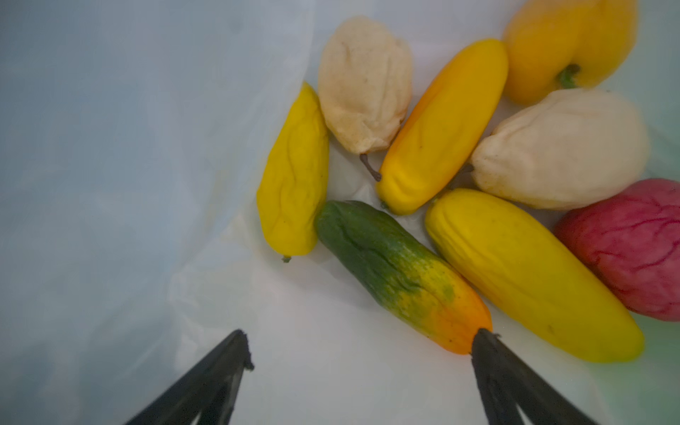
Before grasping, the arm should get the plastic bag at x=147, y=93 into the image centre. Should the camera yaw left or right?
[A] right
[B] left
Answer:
B
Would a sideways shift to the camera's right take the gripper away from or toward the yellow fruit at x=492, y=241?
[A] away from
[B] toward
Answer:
B
